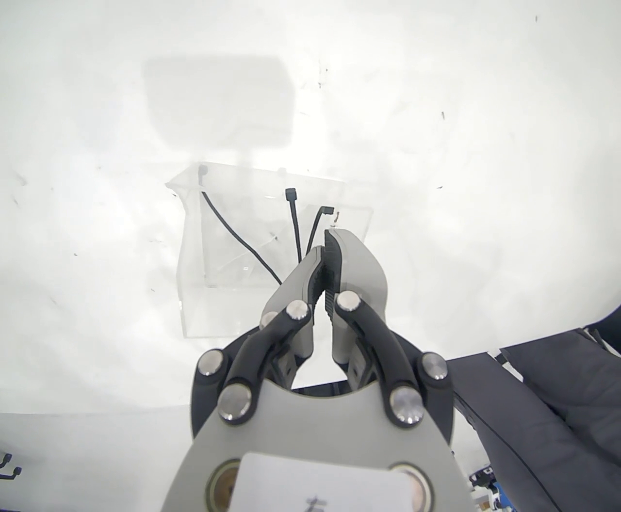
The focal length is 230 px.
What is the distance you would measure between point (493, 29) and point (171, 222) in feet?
0.695

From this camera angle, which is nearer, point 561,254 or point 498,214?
point 498,214

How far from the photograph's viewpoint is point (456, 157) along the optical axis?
0.153m

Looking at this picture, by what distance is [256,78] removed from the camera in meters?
0.113

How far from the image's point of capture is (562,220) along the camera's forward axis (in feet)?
0.662

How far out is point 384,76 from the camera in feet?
0.402

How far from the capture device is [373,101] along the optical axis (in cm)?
12.8

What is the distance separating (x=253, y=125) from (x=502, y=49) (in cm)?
14.5

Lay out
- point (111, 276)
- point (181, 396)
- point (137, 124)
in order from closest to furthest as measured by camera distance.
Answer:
point (137, 124) → point (111, 276) → point (181, 396)

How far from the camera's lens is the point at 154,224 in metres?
0.138

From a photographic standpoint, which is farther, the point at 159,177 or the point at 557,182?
the point at 557,182

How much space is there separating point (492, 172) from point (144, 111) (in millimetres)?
217

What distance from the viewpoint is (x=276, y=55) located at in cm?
11.0

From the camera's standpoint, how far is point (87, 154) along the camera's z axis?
113 mm

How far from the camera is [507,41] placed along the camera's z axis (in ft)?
0.403

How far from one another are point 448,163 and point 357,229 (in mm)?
72

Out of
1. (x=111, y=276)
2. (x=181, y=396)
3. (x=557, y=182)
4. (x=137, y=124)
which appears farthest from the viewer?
(x=181, y=396)

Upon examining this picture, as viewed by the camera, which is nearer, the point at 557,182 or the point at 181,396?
the point at 557,182

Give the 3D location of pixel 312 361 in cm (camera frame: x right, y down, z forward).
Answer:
(-0.7, 12.1, 23.9)

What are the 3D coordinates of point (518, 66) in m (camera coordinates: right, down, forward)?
(0.117, -0.105, 0.131)

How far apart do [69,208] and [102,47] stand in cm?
8.8

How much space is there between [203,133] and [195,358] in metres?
0.187

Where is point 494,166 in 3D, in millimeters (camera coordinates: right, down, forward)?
(122, -54, 162)
